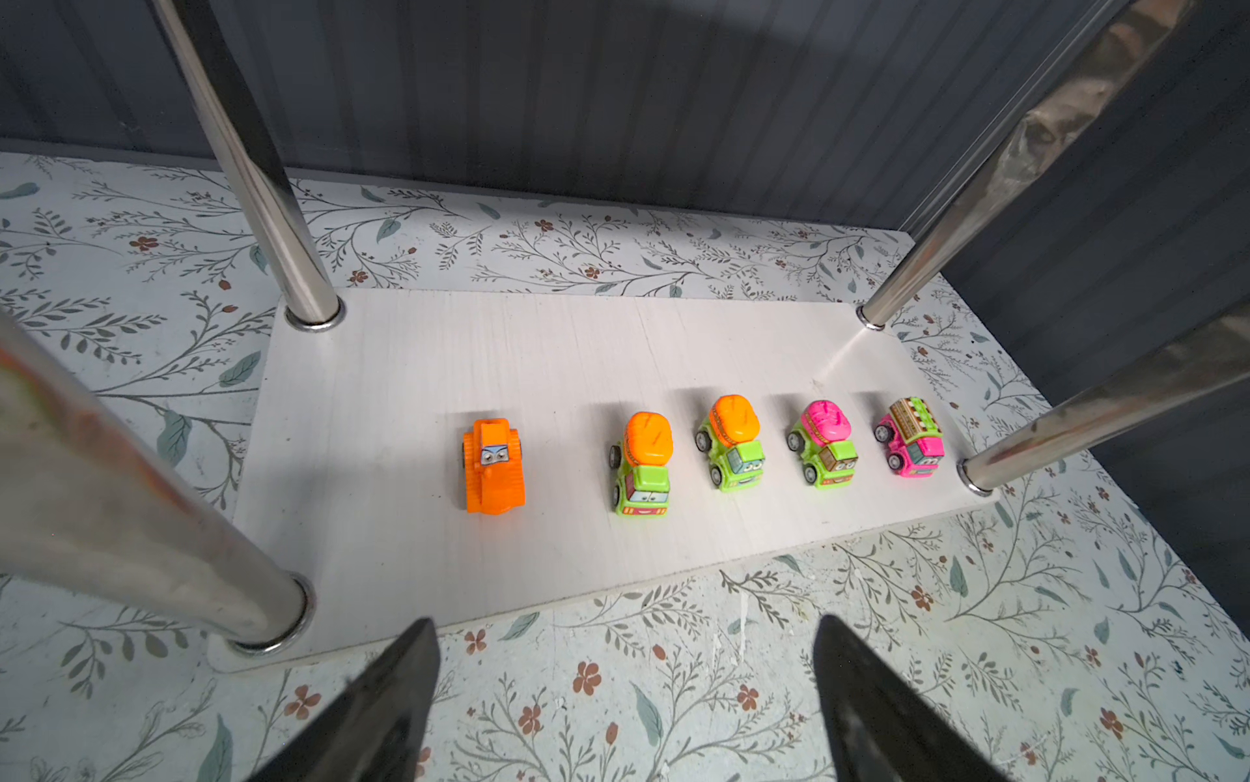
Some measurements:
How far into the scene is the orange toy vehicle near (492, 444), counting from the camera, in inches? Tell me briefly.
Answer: The orange toy vehicle near (492, 444) has a depth from the camera of 8.5 in.
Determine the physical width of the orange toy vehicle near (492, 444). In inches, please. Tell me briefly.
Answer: For the orange toy vehicle near (492, 444), the width is 1.1 in.
